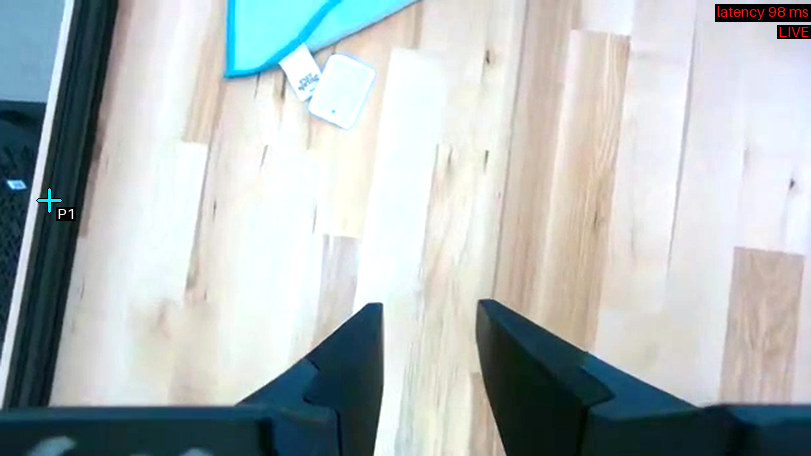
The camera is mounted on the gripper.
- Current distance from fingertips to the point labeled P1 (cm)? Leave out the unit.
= 34.7
